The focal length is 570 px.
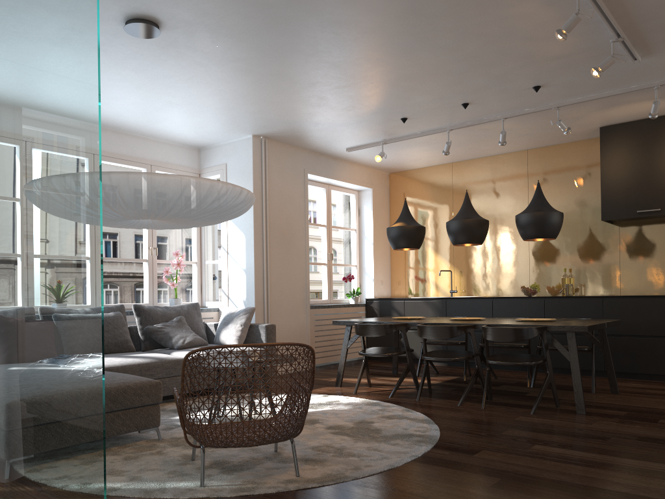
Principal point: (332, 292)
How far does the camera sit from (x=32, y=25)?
2.38 m

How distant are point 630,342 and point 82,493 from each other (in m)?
5.66

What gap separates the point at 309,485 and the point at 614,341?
4603mm

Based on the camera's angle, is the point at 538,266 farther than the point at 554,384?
Yes

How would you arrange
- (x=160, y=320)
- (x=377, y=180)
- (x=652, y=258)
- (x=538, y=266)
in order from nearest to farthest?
(x=160, y=320) < (x=652, y=258) < (x=538, y=266) < (x=377, y=180)

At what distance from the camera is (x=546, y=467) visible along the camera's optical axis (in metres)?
3.09

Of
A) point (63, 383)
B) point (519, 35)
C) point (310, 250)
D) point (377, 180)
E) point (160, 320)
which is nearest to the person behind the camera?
point (63, 383)

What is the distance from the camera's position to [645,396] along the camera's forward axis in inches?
200

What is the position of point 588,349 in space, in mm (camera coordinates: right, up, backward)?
(2384, -527, -5357)

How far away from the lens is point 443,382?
20.0ft

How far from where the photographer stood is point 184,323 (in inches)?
235

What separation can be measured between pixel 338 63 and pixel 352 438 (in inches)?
114

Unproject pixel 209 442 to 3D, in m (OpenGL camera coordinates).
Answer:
(-0.60, -0.73, -2.81)

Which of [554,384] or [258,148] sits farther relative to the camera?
[258,148]

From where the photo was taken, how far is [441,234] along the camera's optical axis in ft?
27.0

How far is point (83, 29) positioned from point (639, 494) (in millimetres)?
3065

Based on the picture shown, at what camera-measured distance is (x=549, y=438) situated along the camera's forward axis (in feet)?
12.1

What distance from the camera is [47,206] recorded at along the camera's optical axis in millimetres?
2311

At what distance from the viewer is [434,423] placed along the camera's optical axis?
4.13 meters

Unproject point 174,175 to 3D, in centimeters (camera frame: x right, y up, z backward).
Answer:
(-90, 67, -327)

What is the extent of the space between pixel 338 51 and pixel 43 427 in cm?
334

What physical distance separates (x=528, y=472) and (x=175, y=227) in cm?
280
